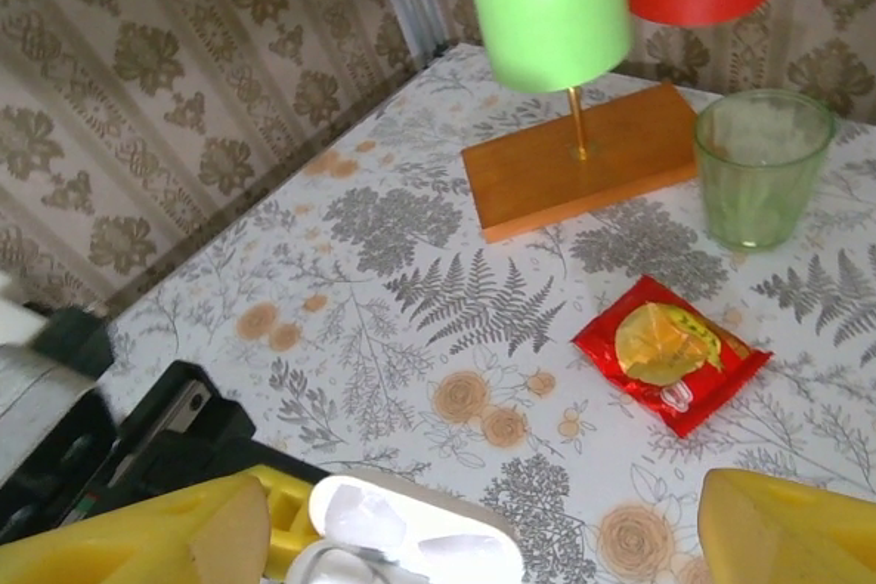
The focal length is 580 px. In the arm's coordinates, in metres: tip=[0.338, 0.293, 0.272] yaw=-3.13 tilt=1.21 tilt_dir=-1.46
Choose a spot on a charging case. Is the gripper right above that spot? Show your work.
Charging case: at (440, 555)
Where the gripper would land: below the picture
Offset right in the picture: about -0.027 m
Offset up in the picture: about 0.013 m
Picture right, in the arm's axes = (cos(yaw), sin(yaw)) = (cos(-3.13), sin(-3.13)) = (-1.000, -0.012)
Picture up, in the arm's axes = (-sin(yaw), cos(yaw)) = (0.012, -1.000)
Move = offset right * picture right + offset up * picture up = -0.027 * (-1.000, -0.012) + 0.013 * (0.012, -1.000) = (0.027, -0.013) m
Goal = tip + move = (0.338, 0.293) + (0.027, -0.013) = (0.365, 0.280) m
Distance to move = sqrt(0.027^2 + (-0.013)^2) = 0.030 m
Lined up (within 0.02 m)? 0.030 >= 0.02, so no
